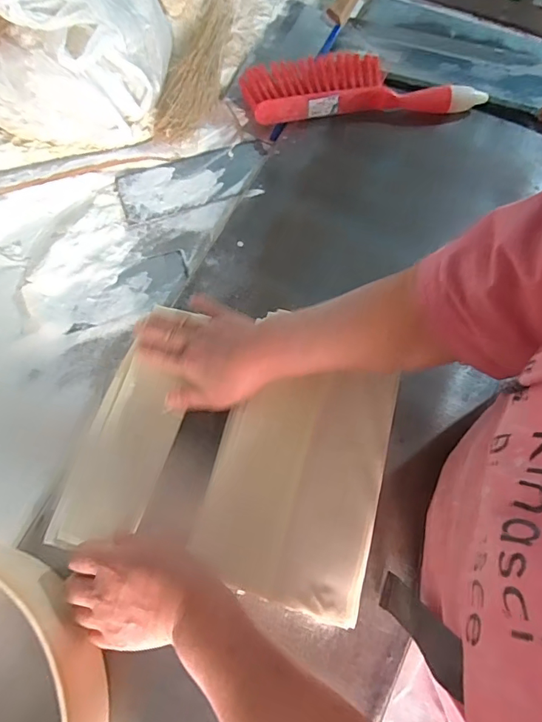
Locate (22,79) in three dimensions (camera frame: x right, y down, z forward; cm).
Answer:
(-30.2, -34.3, 53.2)

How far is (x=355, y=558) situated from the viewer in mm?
405

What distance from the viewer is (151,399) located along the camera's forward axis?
467 millimetres

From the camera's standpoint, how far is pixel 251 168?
595 mm

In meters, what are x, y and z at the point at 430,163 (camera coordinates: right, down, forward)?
(0.202, -0.251, 0.564)

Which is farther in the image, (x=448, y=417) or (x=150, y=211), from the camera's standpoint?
(x=150, y=211)

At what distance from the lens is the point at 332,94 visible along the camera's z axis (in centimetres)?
56.1

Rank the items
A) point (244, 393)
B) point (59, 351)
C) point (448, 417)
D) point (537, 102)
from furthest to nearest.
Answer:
point (537, 102)
point (59, 351)
point (448, 417)
point (244, 393)

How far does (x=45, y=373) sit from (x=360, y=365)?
358 millimetres

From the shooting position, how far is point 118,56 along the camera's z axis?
0.546 metres

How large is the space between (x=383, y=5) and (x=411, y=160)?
0.996 feet

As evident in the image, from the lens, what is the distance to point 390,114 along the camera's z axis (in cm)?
57.9

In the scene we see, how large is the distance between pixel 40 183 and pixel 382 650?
25.18 inches

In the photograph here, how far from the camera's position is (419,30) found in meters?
0.640

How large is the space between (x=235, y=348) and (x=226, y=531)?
160mm

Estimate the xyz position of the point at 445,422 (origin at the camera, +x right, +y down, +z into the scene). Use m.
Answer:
(0.181, 0.063, 0.474)

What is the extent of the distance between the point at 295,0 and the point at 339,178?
1.039 ft

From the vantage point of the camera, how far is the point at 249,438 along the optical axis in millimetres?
417

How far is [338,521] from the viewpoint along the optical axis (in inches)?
16.25

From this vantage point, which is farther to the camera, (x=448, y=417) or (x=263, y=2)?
(x=263, y=2)

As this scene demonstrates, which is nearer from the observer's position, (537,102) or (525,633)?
(525,633)

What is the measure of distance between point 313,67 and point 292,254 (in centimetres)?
26.2

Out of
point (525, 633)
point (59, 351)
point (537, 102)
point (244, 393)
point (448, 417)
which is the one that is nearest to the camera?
point (525, 633)
